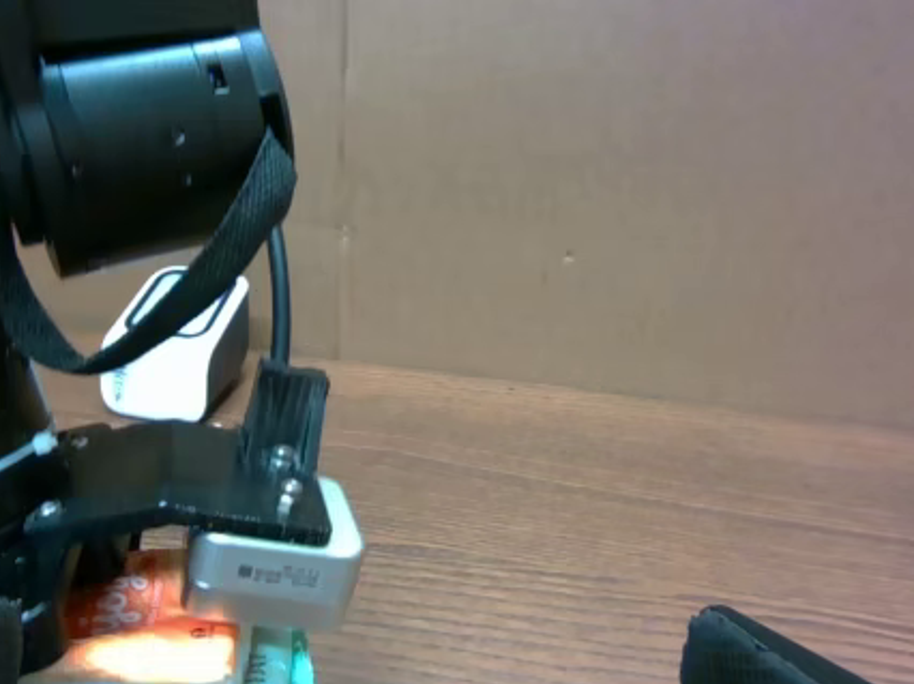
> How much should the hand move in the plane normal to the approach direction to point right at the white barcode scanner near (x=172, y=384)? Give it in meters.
Left: 0.138 m, down: 0.145 m
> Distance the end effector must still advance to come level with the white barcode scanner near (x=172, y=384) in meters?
Around 0.398 m
